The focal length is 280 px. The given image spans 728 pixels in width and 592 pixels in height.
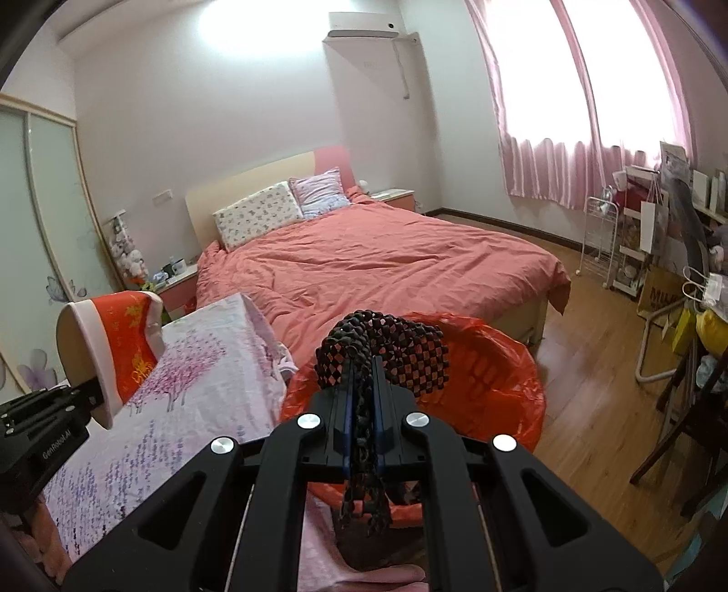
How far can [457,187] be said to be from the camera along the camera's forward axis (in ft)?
9.201

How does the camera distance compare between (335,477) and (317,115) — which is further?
(317,115)

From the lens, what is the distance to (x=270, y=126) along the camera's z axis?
6.640ft

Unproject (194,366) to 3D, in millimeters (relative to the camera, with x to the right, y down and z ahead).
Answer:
(-264, 109, 371)

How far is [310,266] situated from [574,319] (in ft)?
4.733

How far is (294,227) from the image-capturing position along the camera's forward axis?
6.611ft

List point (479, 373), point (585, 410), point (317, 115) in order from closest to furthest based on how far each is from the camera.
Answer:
point (479, 373) < point (585, 410) < point (317, 115)

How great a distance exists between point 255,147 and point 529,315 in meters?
2.351

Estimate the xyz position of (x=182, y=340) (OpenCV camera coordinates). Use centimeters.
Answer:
(-34.7, 8.4, 45.1)

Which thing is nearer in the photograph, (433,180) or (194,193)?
(194,193)

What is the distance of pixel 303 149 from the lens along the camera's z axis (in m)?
2.233

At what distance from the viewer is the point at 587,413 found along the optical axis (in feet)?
2.529

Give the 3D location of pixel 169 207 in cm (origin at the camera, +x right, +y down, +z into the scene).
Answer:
(-164.3, -74.9, 186.5)

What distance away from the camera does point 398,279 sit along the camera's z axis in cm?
102.0

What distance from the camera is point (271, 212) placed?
2.053 m

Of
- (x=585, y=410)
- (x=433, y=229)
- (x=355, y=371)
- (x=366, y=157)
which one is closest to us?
(x=355, y=371)

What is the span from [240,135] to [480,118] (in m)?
2.195

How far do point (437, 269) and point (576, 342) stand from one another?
86.0 centimetres

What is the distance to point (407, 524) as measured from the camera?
167 mm

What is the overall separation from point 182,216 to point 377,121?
2.054 meters

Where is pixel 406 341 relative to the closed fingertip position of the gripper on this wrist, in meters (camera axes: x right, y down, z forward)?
(0.020, -0.014, 0.009)

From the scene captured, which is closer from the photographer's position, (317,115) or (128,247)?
(128,247)

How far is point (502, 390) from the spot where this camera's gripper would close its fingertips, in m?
0.188

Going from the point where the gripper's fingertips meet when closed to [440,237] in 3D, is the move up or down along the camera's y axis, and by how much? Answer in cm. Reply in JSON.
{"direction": "up", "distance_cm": 32.2}

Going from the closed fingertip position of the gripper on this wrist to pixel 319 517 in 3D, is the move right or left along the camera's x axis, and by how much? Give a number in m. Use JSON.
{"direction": "left", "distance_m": 0.041}

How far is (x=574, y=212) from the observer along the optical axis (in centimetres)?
172.0

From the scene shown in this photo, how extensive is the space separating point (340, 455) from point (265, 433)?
8.96 inches
